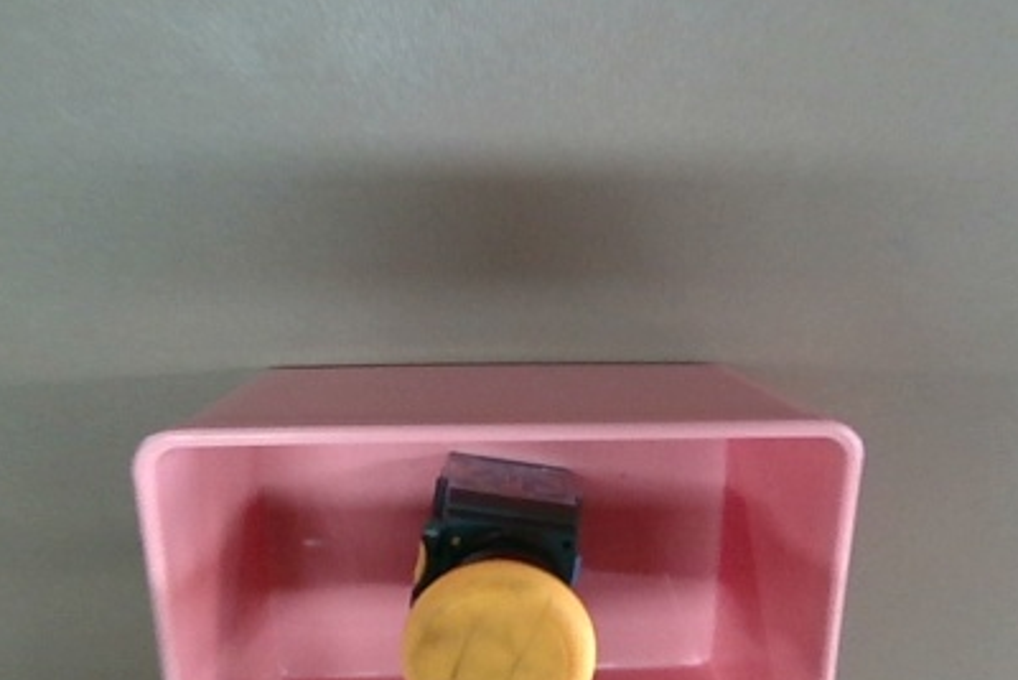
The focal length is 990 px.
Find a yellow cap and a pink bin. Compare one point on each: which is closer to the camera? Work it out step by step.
Yellow cap: pixel (500, 650), depth ~ 19.4 cm
Pink bin: pixel (283, 505), depth ~ 26.7 cm
Compare the depths: 19.4 < 26.7
Answer: yellow cap
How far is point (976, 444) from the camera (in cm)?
28.3
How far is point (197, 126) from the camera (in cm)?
23.9
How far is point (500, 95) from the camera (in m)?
0.24
